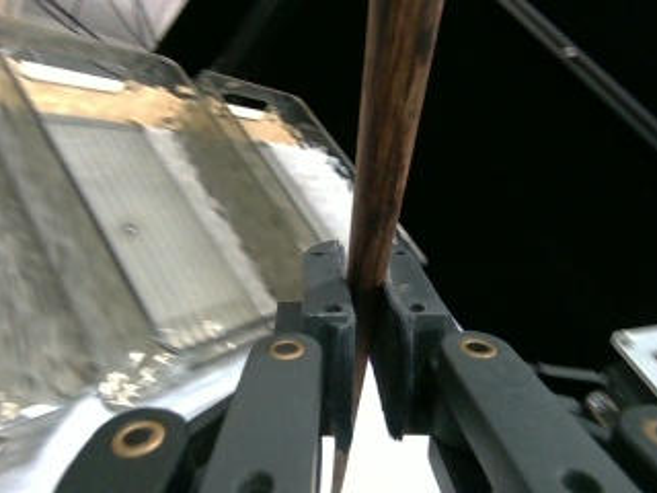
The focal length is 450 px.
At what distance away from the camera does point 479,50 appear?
111.0cm

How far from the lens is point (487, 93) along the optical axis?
3.670 ft

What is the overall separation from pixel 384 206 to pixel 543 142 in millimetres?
1153

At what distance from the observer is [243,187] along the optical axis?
1.213 feet

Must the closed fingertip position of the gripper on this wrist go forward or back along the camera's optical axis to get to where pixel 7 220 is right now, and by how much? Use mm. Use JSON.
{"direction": "forward", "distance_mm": 104}

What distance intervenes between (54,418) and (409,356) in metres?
0.166

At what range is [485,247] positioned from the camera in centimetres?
118.5

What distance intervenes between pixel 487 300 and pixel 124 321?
3.665ft

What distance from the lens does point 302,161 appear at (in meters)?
0.552

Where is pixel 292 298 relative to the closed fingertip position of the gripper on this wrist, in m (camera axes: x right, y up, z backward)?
(-0.036, -0.034, -0.240)

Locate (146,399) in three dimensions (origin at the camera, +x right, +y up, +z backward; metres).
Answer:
(-0.107, -0.090, -0.257)

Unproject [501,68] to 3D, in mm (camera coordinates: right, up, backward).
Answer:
(423, 434, -1093)

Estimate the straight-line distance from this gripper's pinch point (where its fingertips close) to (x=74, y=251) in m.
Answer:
0.197

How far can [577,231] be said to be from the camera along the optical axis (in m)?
1.077

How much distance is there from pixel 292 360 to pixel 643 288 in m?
1.210

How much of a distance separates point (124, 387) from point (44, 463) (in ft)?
0.159

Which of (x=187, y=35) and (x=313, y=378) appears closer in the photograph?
(x=313, y=378)

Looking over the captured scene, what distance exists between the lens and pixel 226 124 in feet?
1.343

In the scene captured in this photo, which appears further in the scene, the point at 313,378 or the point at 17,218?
the point at 17,218

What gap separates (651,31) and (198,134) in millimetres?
1032

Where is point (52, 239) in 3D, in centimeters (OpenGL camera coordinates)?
(-16.2, 0.4, -25.7)

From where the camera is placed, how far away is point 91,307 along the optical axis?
240 millimetres

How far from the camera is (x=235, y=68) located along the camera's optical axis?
1395mm

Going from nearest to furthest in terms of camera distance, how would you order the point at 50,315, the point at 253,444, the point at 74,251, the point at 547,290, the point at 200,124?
the point at 253,444, the point at 50,315, the point at 74,251, the point at 200,124, the point at 547,290

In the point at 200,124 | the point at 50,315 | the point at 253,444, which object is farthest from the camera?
the point at 200,124

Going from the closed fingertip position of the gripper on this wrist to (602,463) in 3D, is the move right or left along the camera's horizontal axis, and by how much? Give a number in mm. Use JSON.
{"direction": "right", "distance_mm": 23}

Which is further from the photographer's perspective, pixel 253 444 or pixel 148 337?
pixel 148 337
